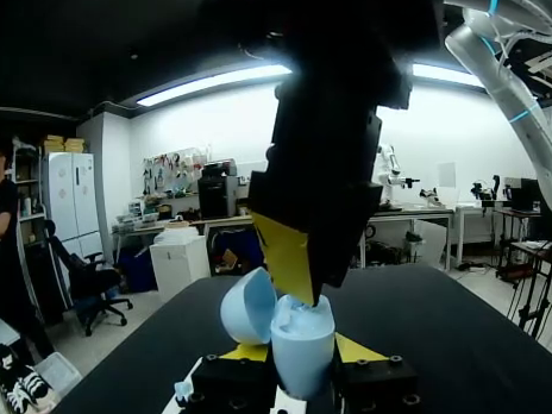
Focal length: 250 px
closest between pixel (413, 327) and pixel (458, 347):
pixel (458, 347)
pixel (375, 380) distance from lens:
6.1 centimeters
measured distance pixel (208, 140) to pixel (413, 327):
335.3 centimeters
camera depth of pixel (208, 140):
327.7 centimeters
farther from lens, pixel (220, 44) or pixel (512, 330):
pixel (220, 44)
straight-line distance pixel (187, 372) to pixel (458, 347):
38.9 centimeters
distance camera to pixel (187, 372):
27.9 centimeters
